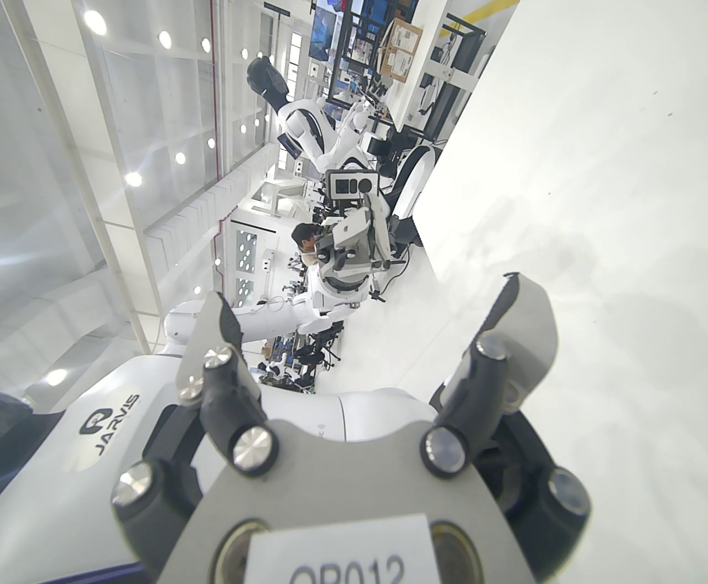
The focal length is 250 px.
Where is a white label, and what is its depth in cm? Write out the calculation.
Pixel: (391, 550)
Edges: (249, 548), (432, 548)
Span in the image = 432 - 249 = 183 px
True span: about 3.2 cm
Depth = focal length * true span / span in the image = 250 * 3.2 / 183 = 4.4 cm
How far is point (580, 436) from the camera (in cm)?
18.7
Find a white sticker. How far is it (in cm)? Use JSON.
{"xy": [99, 431], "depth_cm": 29.3}
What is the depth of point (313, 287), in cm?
38.6
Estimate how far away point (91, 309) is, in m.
3.577
